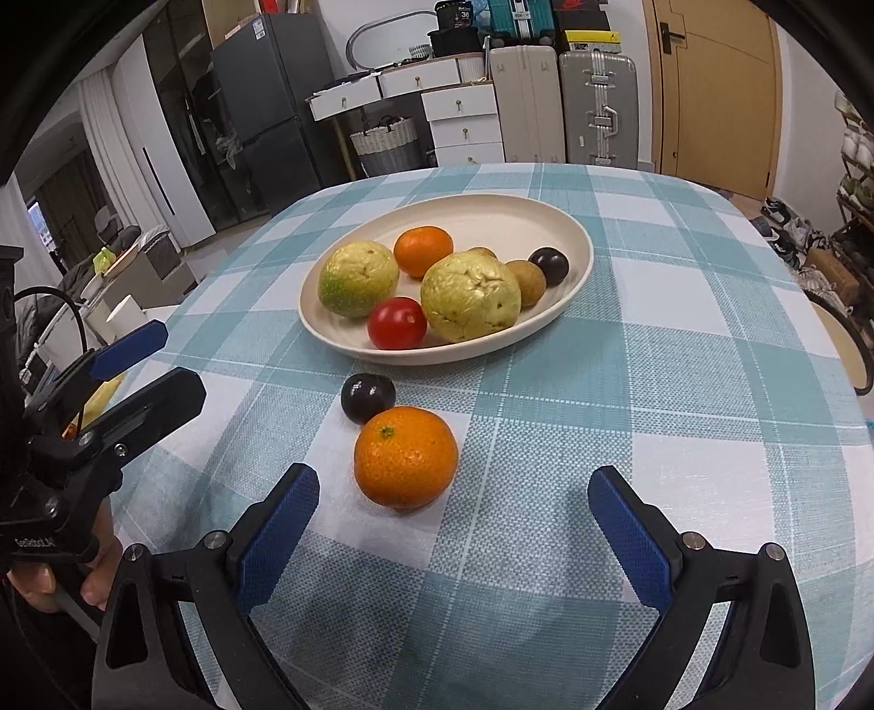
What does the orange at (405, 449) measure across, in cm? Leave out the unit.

3.9

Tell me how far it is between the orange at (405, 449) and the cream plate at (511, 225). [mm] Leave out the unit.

228

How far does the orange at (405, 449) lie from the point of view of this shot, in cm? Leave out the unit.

11.9

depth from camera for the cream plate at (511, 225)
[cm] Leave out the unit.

26.8

